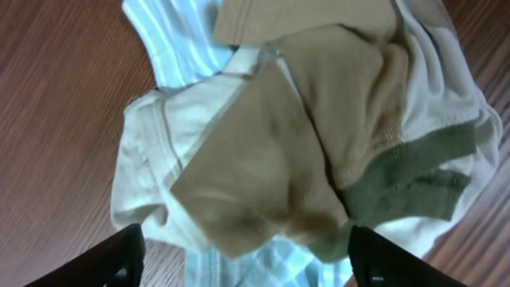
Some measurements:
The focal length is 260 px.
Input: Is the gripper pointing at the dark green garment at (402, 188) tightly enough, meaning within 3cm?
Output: No
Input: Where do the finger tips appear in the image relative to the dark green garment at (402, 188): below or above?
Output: Below
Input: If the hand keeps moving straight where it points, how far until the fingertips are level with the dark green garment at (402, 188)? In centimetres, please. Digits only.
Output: 2.0
